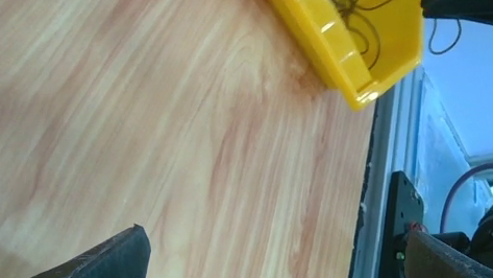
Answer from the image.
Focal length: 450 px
Does the yellow bin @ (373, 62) lie on the left-hand or right-hand side of the gripper?
Answer:
Pretty sure it's right.
Project the fingertip-to-yellow bin vector onto the approach axis: how long is it?
Answer:
Looks like 24.1 centimeters.
